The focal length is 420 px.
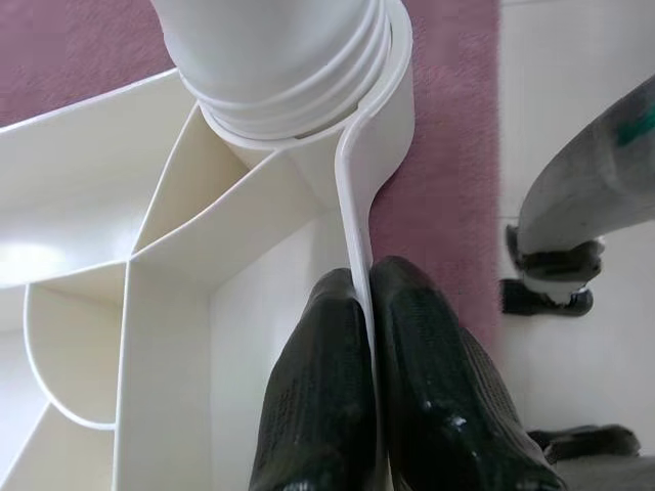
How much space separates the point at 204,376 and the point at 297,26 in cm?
10.9

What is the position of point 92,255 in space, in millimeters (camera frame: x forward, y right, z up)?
(183, -106, -5)

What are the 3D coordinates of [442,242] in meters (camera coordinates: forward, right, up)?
(0.128, 0.034, 0.000)

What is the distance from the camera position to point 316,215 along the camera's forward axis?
0.475 feet

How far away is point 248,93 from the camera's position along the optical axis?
101 mm

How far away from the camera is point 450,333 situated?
0.208ft

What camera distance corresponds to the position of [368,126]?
0.106 meters

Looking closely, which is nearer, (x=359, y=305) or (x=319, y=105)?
(x=359, y=305)

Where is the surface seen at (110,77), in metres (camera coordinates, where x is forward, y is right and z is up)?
(0.227, -0.121, 0.091)

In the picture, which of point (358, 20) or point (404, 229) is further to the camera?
point (404, 229)

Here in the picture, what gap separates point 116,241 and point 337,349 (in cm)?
15.2

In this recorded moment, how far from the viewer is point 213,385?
13.9cm

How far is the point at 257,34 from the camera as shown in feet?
0.287

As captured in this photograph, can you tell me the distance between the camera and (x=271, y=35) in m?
0.088

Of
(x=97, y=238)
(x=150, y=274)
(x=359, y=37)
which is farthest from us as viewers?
(x=97, y=238)

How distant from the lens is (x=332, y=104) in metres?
0.101

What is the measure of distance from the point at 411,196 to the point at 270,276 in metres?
0.056

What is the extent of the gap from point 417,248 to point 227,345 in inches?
2.83

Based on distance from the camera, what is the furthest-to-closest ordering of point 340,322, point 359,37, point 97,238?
point 97,238
point 359,37
point 340,322

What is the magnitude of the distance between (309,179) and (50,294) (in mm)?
103

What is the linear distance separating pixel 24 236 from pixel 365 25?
0.655 feet

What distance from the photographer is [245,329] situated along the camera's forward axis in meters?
0.143

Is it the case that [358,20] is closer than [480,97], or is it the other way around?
[358,20]
